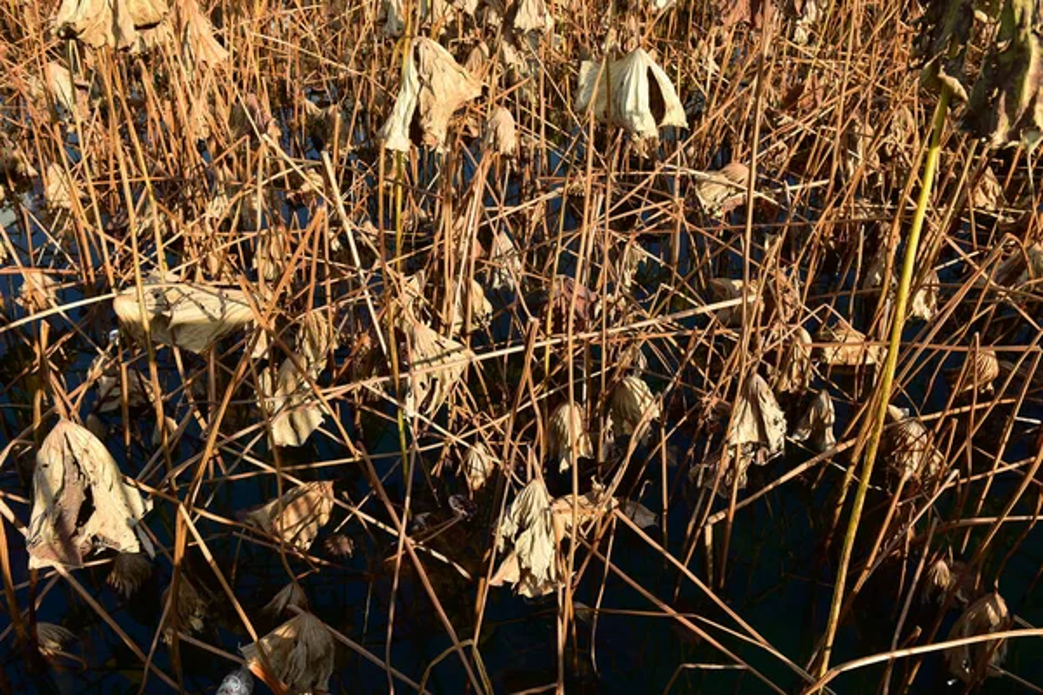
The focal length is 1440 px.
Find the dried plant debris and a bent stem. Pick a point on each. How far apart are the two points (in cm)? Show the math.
Dried plant debris: pixel (80, 501), depth: about 250.3 cm
Bent stem: pixel (885, 369), depth: about 232.8 cm
Gap across the image: about 137.5 cm
Depth gap = 250.3 - 232.8 = 17.5 cm
Straight-line distance = sqrt(gap across the image^2 + depth gap^2) = sqrt(137.5^2 + 17.5^2) = 138.6 cm
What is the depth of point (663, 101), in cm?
270.7
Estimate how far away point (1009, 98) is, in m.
1.933
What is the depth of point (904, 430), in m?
3.281
